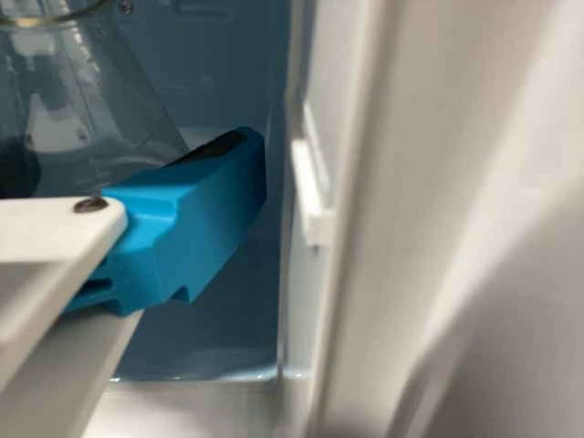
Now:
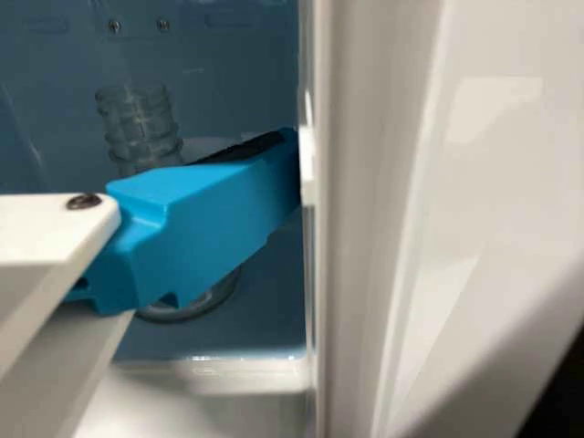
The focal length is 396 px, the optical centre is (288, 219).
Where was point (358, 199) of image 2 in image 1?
[382, 247]
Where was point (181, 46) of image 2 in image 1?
[146, 34]
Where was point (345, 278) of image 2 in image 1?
[353, 329]
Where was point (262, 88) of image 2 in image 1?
[234, 85]
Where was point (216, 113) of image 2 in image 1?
[184, 109]
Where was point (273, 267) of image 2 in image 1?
[240, 275]
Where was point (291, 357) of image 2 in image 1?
[260, 374]
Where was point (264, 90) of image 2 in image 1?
[236, 88]
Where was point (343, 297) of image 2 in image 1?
[348, 349]
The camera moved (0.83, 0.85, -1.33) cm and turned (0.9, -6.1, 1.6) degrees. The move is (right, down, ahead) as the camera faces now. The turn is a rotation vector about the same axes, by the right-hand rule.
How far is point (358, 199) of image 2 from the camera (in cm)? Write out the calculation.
Same point in image 1: (382, 247)
Lens distortion: small
Corrected for the turn = (382, 247) rotated by (-0.9, 6.1, -1.6) degrees = (429, 251)
Parallax in x = 429 - 358 = 71 px
Pixels from centre = 429 - 288 = 141 px
Depth = (focal length * move right - pixels from centre * move ahead) / parallax = (396 * 0.83 - 141 * (-1.33)) / 71 = (328.68 - (-187.53)) / 71 = 516.21 / 71 = 7.3 cm
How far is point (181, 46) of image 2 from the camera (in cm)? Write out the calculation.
Same point in image 1: (146, 34)
Lens distortion: small
Corrected for the turn = (146, 34) rotated by (-0.9, 6.1, -1.6) degrees = (188, 51)
Parallax in x = 188 - 181 = 7 px, too small to triangulate
Estimated depth: about 25.4 cm
